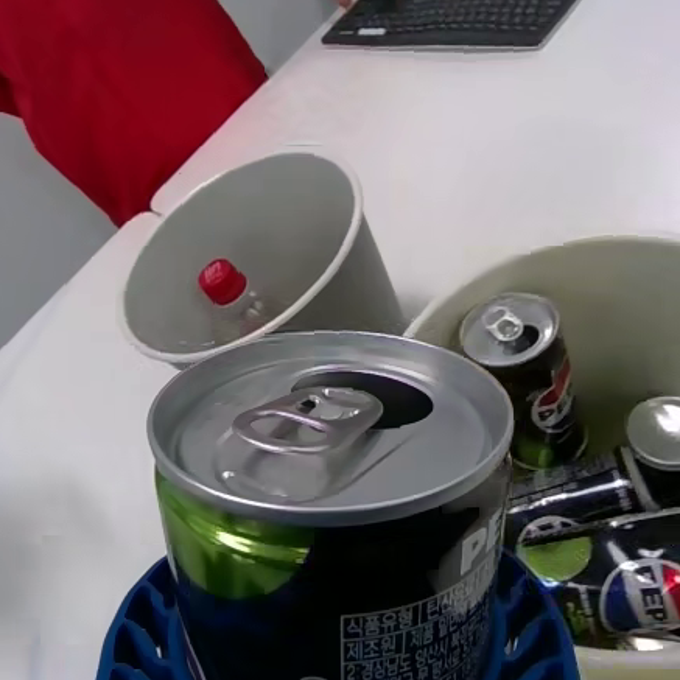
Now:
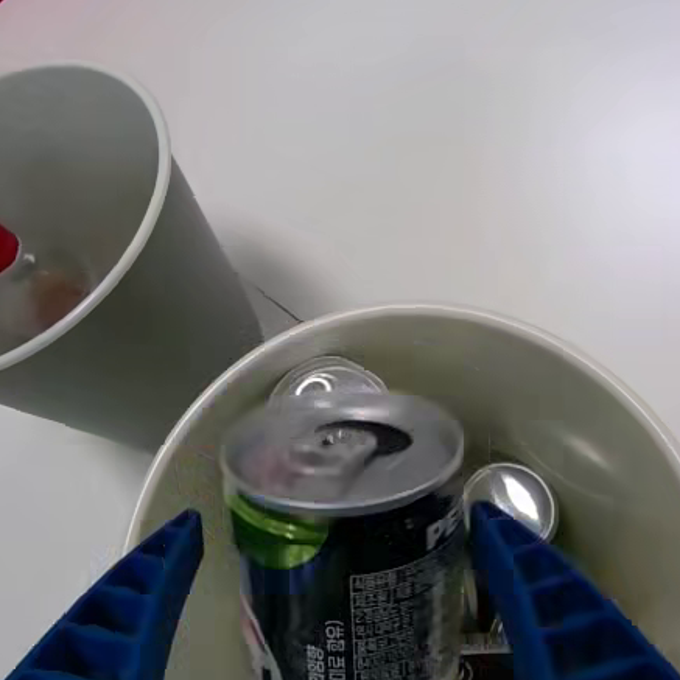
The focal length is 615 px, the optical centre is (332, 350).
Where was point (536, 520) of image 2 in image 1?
out of view
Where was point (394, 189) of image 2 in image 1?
[521, 237]
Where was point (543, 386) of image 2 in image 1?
[675, 289]
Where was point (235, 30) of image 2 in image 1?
[370, 148]
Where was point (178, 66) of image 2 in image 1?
hidden
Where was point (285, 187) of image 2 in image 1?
[427, 251]
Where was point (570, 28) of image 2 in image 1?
[656, 92]
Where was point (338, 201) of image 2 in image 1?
[474, 254]
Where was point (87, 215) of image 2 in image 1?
[280, 275]
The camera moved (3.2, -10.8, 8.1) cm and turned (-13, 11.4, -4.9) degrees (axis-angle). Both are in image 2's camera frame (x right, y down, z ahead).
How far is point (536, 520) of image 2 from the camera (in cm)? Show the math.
Same point in image 1: out of view, so can't triangulate
Depth by eye ≈ 30.5 cm
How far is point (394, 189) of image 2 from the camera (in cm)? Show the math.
Same point in image 1: (521, 237)
Lens distortion: small
Without the rotation = (521, 237) rotated by (13, -11.4, 4.9) degrees = (416, 104)
Shift in y = 104 - 189 = -85 px
Pixels from centre = 104 - 350 = -246 px
Depth = (focal length · move down - pixels from centre · move ahead) / shift = (615 · (-10.8) - (-246) · 8.1) / (-85) = (-6642 - (-1992.6)) / (-85) = -4649.4 / (-85) = 54.7 cm
